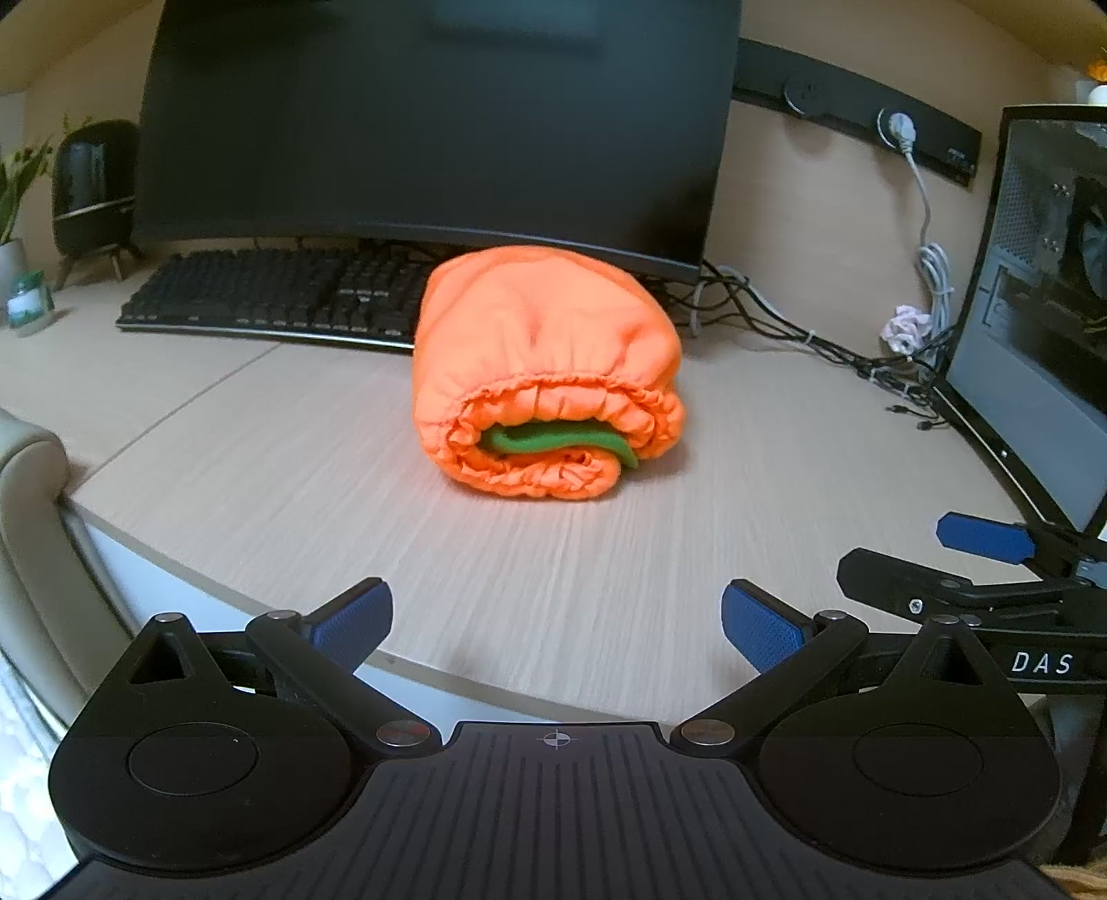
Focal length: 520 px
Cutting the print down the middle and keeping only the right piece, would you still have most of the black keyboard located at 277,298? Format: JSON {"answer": "no"}
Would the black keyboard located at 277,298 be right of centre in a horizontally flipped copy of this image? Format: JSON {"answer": "yes"}
